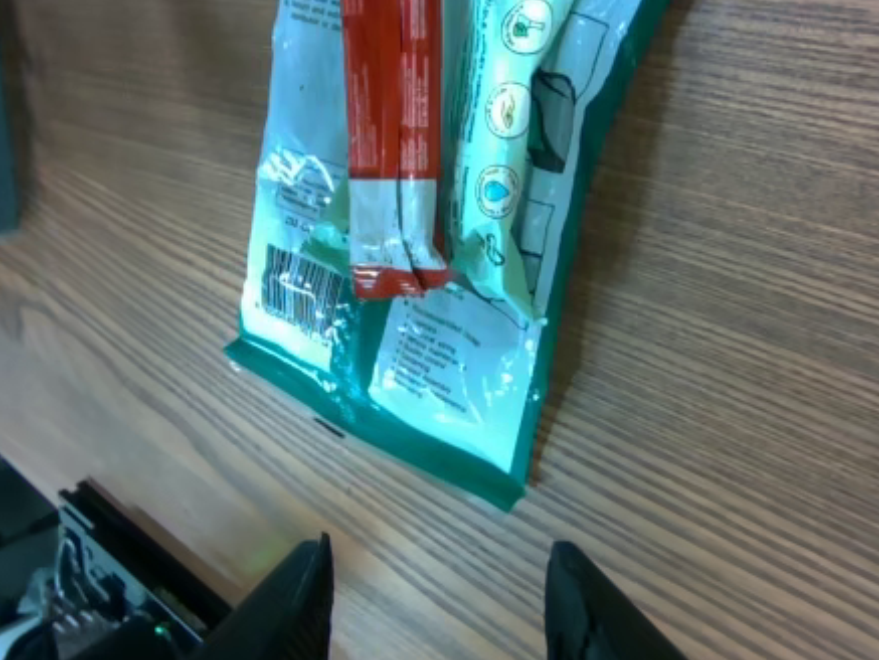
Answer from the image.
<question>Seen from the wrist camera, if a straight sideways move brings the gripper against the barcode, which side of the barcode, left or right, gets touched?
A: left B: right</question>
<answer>B</answer>
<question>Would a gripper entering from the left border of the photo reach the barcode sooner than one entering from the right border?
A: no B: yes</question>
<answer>B</answer>
